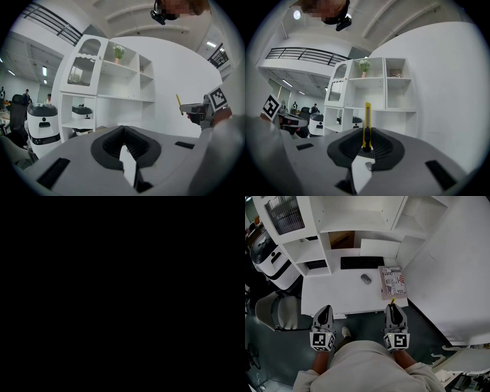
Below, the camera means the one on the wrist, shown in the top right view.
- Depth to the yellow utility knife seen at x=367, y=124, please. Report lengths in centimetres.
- ~11.3 centimetres.
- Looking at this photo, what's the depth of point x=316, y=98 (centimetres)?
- ~453.5 centimetres.
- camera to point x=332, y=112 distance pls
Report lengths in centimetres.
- ~70.0 centimetres.
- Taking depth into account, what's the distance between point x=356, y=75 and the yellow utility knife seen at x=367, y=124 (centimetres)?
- ~81.0 centimetres.
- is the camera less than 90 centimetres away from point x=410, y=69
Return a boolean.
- True
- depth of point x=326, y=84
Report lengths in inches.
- ~107.5 inches.
